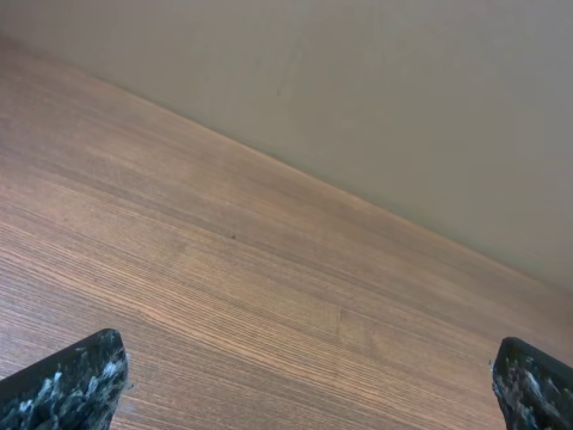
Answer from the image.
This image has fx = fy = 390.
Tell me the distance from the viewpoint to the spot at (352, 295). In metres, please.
From the lens, the spot at (352, 295) is about 0.412 m away.

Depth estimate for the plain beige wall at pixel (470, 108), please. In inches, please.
The plain beige wall at pixel (470, 108) is at a depth of 21.7 in.

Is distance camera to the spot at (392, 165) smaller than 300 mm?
no

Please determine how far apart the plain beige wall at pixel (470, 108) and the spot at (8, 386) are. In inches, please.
The direct distance between the plain beige wall at pixel (470, 108) and the spot at (8, 386) works out to 24.0 in.

